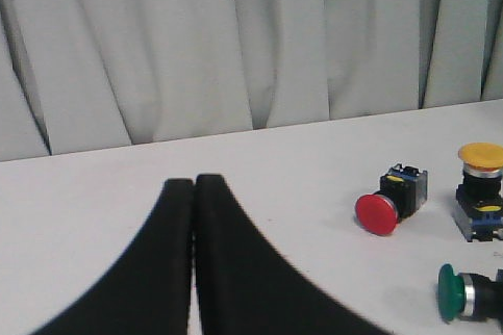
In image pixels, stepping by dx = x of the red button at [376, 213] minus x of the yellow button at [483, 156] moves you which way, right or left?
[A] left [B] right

A

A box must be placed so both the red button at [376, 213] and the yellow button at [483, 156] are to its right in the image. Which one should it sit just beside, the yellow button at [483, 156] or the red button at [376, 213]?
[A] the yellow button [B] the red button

B

